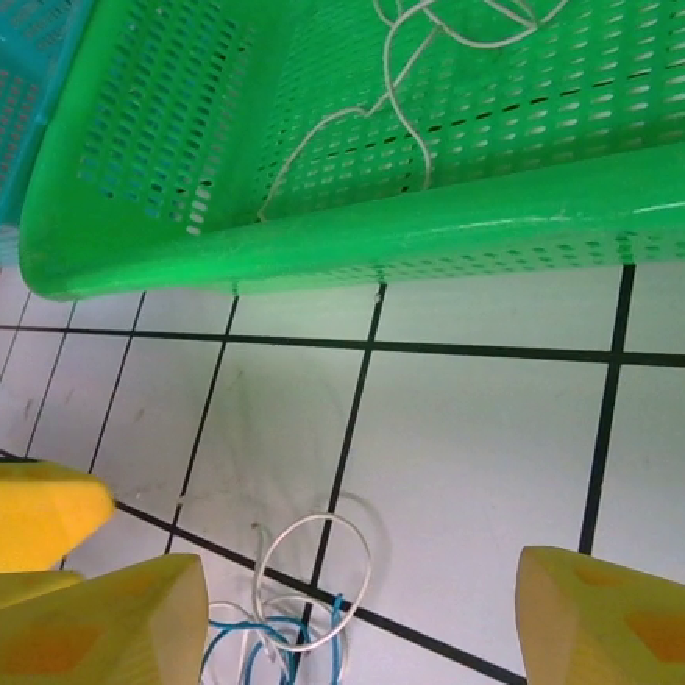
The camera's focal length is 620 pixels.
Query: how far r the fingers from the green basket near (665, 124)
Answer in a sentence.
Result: From the fingertips, the distance to the green basket near (665, 124) comes to 180 millimeters.
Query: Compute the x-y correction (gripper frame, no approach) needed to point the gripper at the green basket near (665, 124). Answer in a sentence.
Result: The sideways and vertical offset from the gripper's axis to the green basket near (665, 124) is 100 millimeters right and 52 millimeters up.
